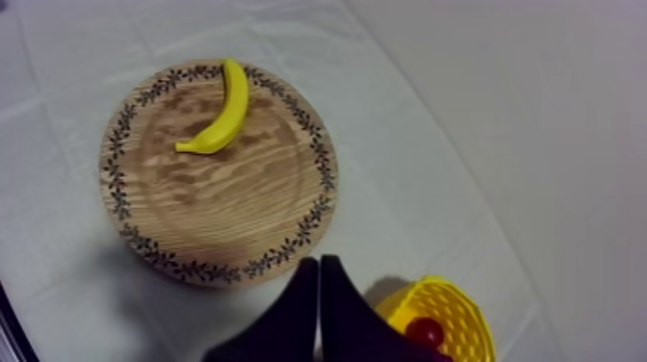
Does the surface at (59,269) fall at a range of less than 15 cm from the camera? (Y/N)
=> N
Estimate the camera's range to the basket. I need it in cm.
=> About 43.2 cm
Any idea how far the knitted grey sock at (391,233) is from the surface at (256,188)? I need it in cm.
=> There isn't a knitted grey sock in this view.
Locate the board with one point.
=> (217,188)
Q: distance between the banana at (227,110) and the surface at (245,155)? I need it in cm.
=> About 6.3 cm
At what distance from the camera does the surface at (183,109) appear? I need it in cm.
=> About 45.3 cm
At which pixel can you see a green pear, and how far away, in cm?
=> The camera can't see the green pear from here.
